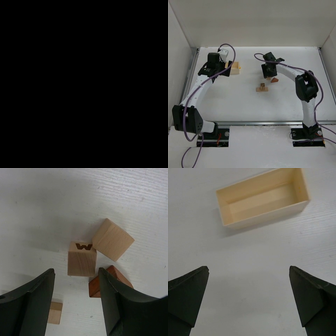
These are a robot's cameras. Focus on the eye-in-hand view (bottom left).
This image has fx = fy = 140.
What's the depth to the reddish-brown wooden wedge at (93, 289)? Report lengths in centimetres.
17 cm, roughly.
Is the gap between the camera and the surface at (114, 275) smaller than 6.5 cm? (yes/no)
No
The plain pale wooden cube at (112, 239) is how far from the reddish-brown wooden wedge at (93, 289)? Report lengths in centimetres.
Just about 7 cm.
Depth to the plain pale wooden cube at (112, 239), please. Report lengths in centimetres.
I'd say 14 cm.
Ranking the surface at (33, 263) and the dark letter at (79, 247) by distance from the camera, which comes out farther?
The surface at (33, 263), it's more distant.
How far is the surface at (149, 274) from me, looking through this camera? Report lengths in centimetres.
It's roughly 19 cm from the lens.
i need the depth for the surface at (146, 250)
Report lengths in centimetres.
Around 17 cm.
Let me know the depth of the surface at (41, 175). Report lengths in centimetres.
It's about 14 cm away.
